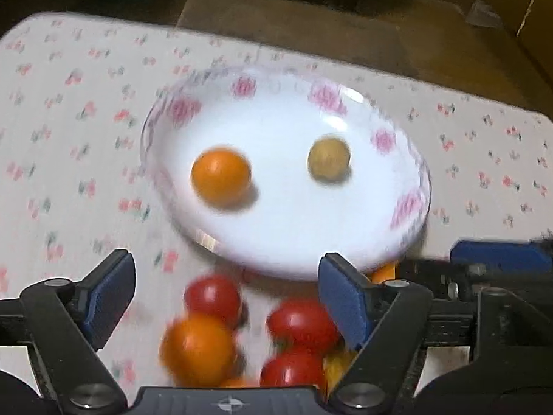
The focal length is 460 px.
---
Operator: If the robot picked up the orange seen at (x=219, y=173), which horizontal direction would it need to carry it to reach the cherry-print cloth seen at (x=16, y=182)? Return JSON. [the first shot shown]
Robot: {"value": "left"}
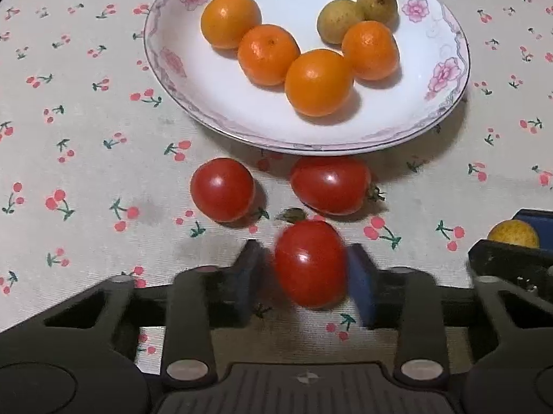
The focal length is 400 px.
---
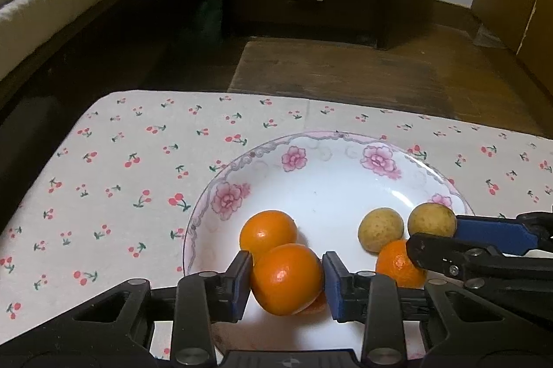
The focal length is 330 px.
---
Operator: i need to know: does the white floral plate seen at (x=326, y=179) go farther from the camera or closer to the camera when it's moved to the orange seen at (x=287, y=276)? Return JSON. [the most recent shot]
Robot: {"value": "closer"}
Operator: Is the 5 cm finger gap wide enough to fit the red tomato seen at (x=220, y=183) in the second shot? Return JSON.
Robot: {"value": true}
